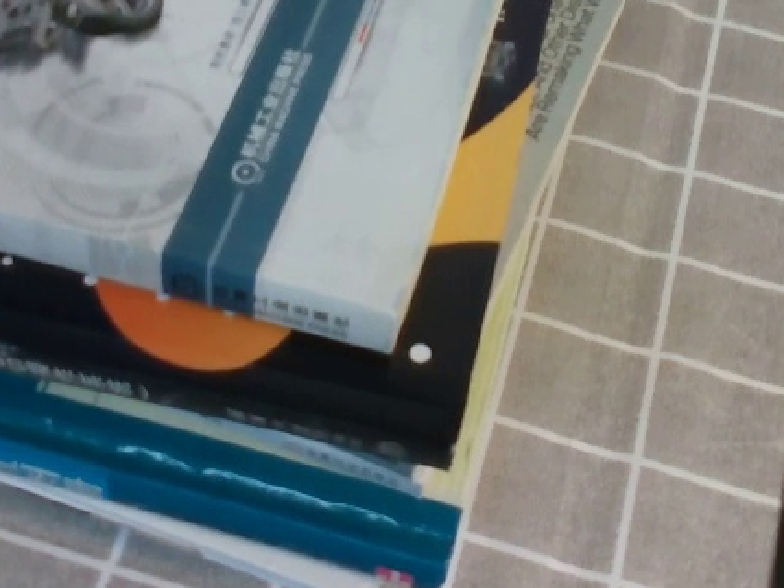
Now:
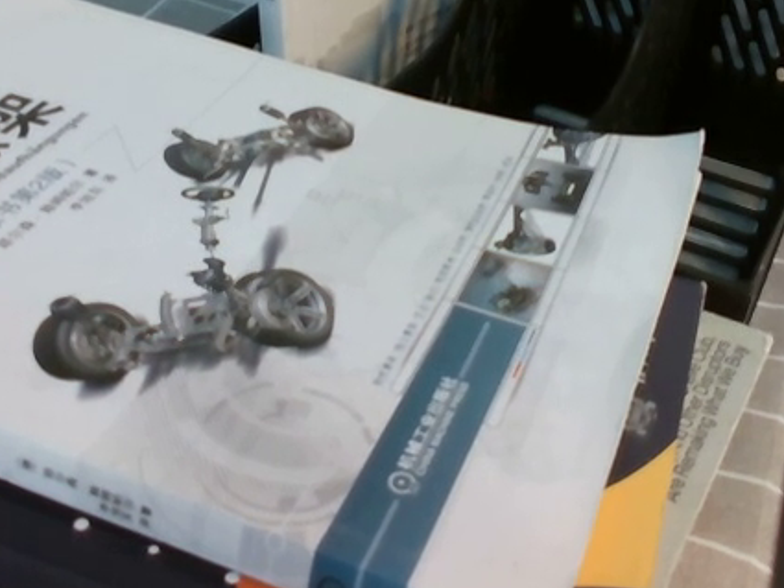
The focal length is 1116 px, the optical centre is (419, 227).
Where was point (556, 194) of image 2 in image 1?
out of view
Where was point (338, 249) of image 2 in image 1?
out of view
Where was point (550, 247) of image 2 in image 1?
out of view
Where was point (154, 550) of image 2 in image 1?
[7, 261]
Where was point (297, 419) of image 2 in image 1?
[132, 116]
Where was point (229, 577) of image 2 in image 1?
[87, 280]
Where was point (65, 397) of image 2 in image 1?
out of view
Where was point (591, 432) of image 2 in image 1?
[440, 92]
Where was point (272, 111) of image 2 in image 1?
out of view
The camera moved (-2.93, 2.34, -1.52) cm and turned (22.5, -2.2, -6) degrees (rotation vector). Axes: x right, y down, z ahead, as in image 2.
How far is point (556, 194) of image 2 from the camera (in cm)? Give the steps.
Same point in image 1: out of view, so can't triangulate
Depth ≈ 35.0 cm
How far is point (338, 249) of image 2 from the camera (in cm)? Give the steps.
Same point in image 1: out of view, so can't triangulate
Depth ≈ 32.0 cm
